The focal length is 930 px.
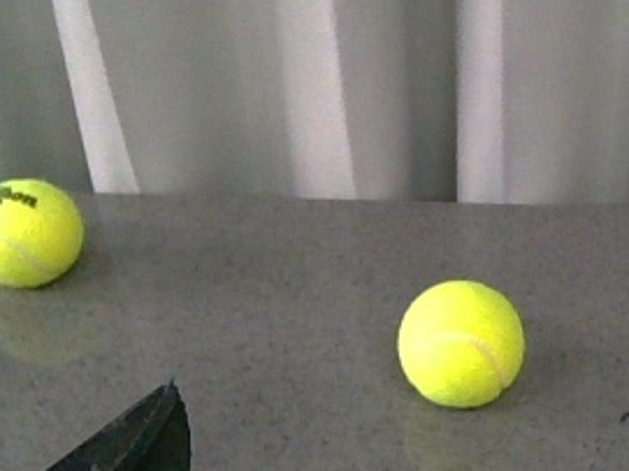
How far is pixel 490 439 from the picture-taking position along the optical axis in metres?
0.476

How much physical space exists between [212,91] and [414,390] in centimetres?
30.4

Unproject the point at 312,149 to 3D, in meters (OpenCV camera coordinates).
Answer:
(0.000, -0.064, 0.698)

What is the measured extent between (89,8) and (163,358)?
9.61 inches

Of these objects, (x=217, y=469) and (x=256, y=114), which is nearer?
(x=217, y=469)

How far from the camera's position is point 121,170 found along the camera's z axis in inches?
28.59

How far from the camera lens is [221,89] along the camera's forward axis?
27.83 inches

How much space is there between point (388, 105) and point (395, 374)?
0.223 m

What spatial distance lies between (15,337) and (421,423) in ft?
0.848

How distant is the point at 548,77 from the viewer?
2.059ft

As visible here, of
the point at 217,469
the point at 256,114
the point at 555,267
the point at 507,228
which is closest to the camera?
the point at 217,469

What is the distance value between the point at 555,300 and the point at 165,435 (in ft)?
1.671

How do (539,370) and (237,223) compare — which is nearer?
(539,370)

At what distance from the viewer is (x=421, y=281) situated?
609 mm

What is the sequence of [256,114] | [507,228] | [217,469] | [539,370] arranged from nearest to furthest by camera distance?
[217,469], [539,370], [507,228], [256,114]

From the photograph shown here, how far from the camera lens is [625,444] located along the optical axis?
0.462m

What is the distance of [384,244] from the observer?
65.5 cm

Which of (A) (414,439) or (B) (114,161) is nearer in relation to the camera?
(A) (414,439)

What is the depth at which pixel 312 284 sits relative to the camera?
618mm

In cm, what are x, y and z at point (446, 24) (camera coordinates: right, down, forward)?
(9.4, -14.9, 64.4)

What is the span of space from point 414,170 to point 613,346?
0.773 ft

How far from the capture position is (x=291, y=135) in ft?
2.297

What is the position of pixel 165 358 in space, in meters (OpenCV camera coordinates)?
(-0.083, 0.071, 0.563)
